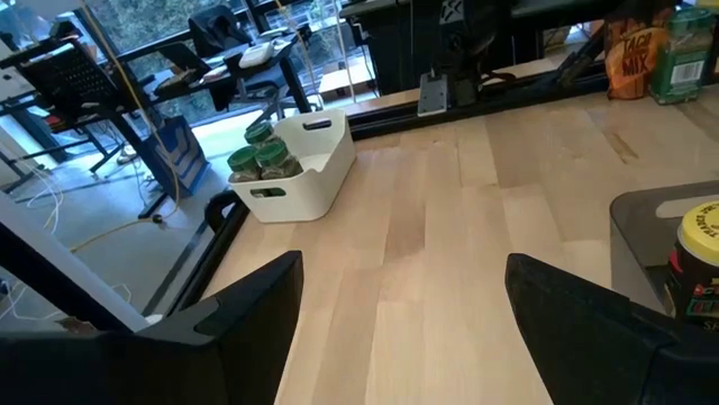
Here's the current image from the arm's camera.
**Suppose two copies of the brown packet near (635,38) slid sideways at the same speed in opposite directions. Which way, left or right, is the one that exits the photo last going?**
left

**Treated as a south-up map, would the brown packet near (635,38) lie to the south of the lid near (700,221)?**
yes

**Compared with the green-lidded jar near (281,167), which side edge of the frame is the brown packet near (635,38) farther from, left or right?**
left

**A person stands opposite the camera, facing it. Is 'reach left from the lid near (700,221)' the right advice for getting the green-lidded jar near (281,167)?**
no

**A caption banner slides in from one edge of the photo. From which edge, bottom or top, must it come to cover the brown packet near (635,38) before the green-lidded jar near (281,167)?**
top

